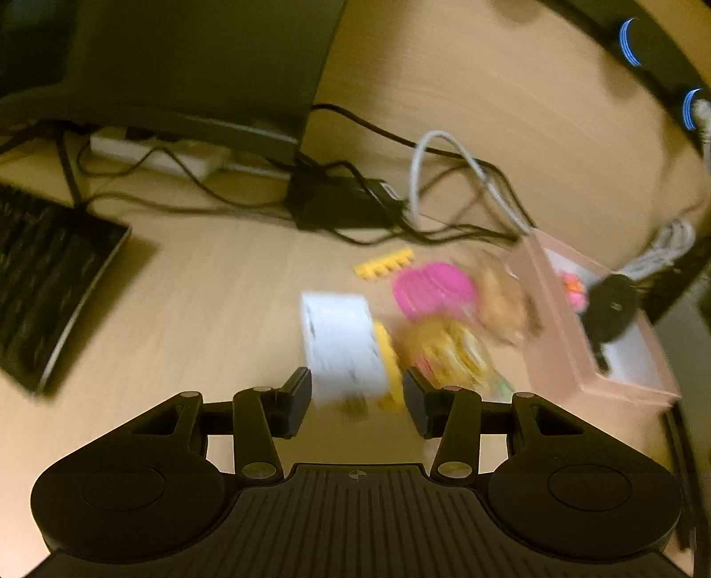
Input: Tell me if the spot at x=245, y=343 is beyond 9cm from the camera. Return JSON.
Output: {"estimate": true}
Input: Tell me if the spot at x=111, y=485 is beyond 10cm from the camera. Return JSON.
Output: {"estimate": false}
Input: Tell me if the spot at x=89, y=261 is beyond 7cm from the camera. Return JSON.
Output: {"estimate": true}
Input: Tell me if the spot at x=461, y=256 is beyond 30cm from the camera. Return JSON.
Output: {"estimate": true}
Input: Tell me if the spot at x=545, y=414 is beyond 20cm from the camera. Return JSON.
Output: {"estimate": false}
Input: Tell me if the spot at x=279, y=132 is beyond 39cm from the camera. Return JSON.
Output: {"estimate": false}
